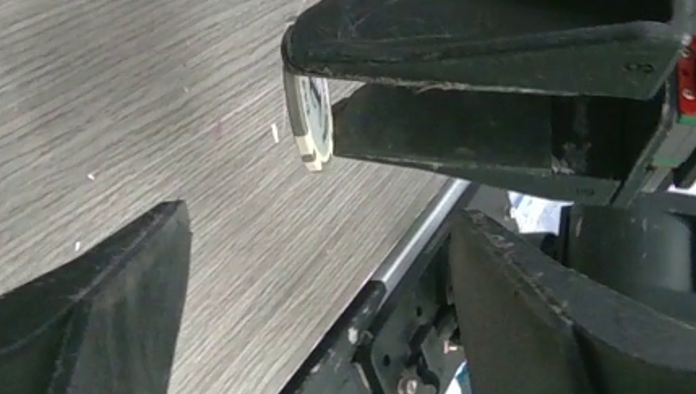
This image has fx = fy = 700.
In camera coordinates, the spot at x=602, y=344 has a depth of 3 in.
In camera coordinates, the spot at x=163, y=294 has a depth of 5 in.
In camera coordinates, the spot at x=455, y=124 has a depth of 7 in.
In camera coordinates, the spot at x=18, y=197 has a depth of 8 in.
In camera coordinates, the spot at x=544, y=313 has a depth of 3 in.
